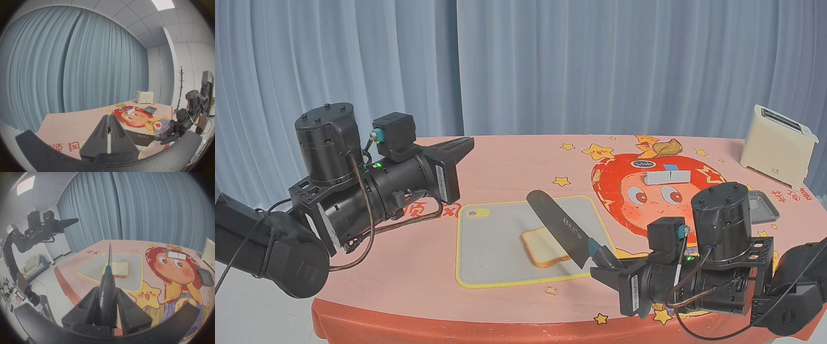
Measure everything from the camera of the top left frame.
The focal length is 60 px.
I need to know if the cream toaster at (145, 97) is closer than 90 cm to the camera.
yep
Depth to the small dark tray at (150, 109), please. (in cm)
From the viewpoint of this photo, the small dark tray at (150, 109) is 48.5 cm away.
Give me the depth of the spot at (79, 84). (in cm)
The distance from the camera to the spot at (79, 84) is 89.6 cm.
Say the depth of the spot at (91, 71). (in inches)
Relative to the camera, the spot at (91, 71) sits at a depth of 38.7 in.
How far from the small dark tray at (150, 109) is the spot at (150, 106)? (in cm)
Straight-line distance, the spot at (150, 106) to the small dark tray at (150, 109): 11.2 cm.
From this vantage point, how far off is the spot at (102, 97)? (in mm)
The camera sees the spot at (102, 97) at a depth of 1152 mm.
